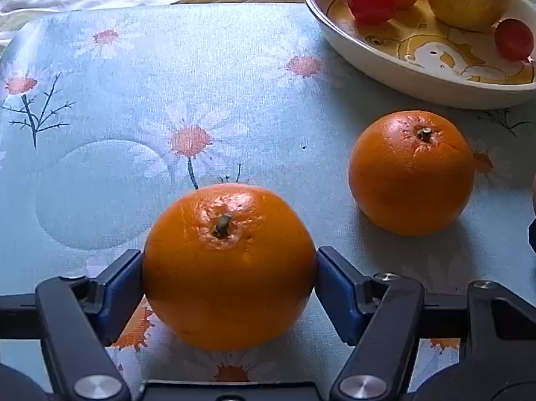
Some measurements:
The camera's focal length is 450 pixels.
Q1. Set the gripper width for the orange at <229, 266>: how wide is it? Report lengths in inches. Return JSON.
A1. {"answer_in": 2.1}

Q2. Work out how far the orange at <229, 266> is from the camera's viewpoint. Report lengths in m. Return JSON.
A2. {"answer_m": 0.125}

